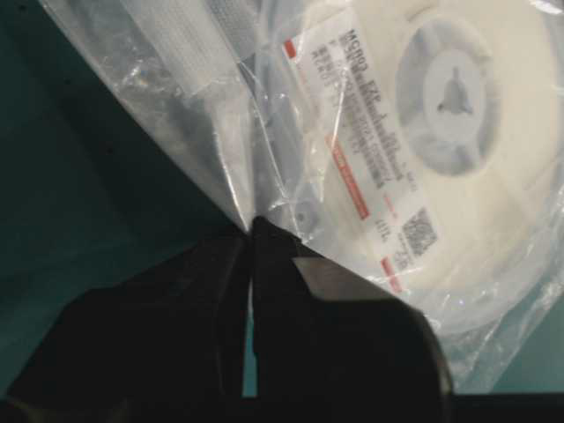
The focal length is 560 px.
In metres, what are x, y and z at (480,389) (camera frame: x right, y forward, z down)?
(0.083, 0.221, 0.072)

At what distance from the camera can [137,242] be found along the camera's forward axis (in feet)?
0.465

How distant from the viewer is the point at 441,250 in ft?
0.666

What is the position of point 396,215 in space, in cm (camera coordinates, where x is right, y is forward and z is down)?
(4.2, 19.2, 0.3)

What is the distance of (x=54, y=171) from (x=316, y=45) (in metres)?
0.088

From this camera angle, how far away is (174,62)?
159 mm

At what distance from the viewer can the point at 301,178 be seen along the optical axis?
0.175 meters

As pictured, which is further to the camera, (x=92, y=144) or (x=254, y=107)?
(x=254, y=107)

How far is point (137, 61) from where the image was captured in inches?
6.16

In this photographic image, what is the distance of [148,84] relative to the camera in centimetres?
15.8

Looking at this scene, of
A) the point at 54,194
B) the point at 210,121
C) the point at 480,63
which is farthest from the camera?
the point at 480,63

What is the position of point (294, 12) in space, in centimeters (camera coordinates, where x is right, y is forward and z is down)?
(0.7, 17.1, -6.0)

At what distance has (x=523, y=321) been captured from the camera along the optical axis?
0.776 feet

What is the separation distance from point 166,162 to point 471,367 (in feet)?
0.472

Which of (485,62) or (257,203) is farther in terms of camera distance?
(485,62)

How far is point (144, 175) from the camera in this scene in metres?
0.147

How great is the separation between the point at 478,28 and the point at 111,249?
0.151 metres

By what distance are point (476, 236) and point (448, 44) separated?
0.073 meters

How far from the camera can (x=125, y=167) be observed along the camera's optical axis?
0.140 m

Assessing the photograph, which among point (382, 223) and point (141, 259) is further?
point (382, 223)

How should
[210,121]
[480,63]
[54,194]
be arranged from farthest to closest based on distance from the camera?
1. [480,63]
2. [210,121]
3. [54,194]

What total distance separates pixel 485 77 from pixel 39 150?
0.158 metres

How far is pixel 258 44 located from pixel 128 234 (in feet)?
0.229
